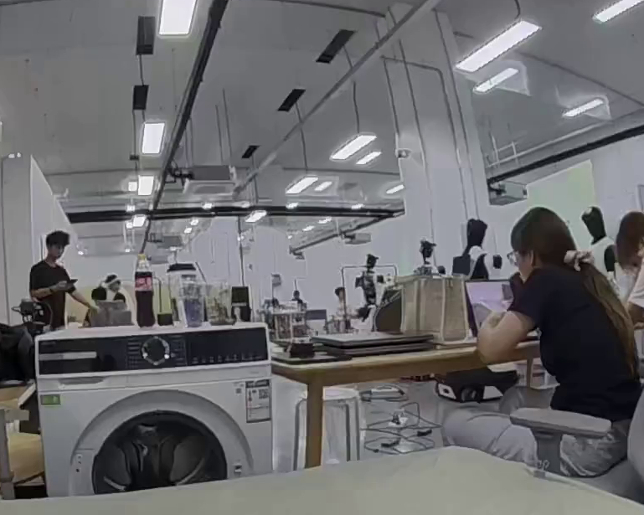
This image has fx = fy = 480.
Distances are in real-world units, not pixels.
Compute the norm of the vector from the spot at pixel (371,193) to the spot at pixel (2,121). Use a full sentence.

The spot at pixel (371,193) and the spot at pixel (2,121) sit about 6.60 m from each other.

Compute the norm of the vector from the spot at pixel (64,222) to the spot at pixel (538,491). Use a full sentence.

The spot at pixel (64,222) and the spot at pixel (538,491) sit about 7.89 m from each other.

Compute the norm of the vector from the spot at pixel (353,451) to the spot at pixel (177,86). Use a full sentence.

The spot at pixel (353,451) and the spot at pixel (177,86) sit about 7.18 m from each other.

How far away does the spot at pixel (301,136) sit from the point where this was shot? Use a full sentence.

Relative to the camera, the spot at pixel (301,136) sits at a depth of 8.77 m.

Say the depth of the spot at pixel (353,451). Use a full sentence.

In camera coordinates, the spot at pixel (353,451) has a depth of 2.15 m.

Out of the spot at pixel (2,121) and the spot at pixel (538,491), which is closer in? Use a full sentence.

Of the spot at pixel (2,121) and the spot at pixel (538,491), the camera is closer to the spot at pixel (538,491).

